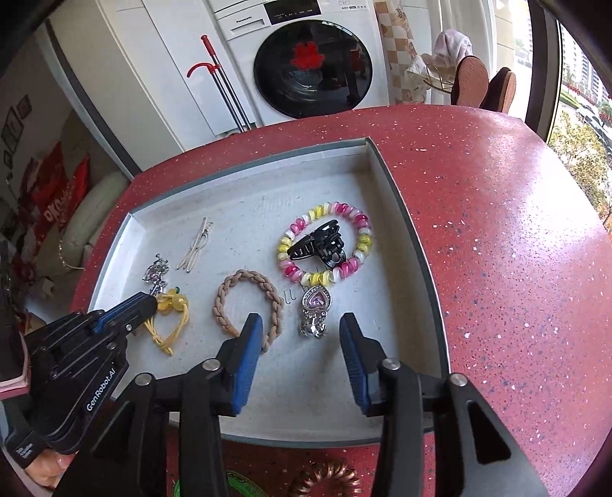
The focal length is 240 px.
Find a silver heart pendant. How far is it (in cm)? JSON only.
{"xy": [314, 310], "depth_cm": 14.0}
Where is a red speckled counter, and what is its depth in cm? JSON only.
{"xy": [478, 229], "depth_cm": 14.5}
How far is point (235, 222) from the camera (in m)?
0.210
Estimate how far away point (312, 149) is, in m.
0.192
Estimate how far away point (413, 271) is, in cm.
12.2
